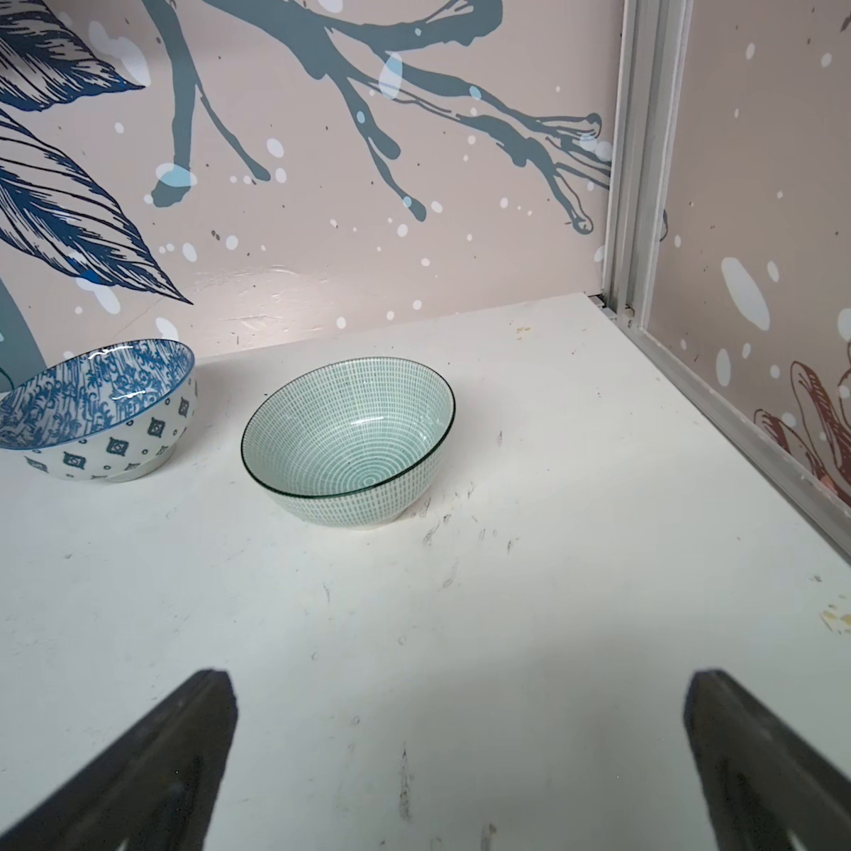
How far in the gripper's pointing direction does the blue patterned bowl at x=49, y=423 lie beyond the fingertips?
Answer:
8.9 inches.
How far in the gripper's pointing direction does the pale green bowl at x=342, y=441 lie beyond the fingertips?
Answer:
7.9 inches.
To get my fingers lined up with the pale green bowl at x=342, y=441, which way and how far do I move sideways?
Answer:
Left by 2.9 inches.
Sideways move to line up with the blue patterned bowl at x=49, y=423, please.
Answer:
Left by 11.0 inches.
